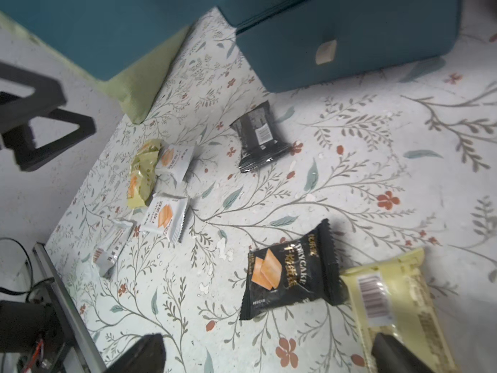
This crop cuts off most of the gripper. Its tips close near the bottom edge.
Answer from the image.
- the black cookie at 289,272 distance to camera (centimeters): 17.5
- the yellow cookie at 396,300 left/right from fingers (centimeters; use signs: + is right): 7.2
- the black cookie at 289,272 L/R of the gripper: right
- tool tip to the yellow cookie at 396,300 along axis (centimeters): 4.0
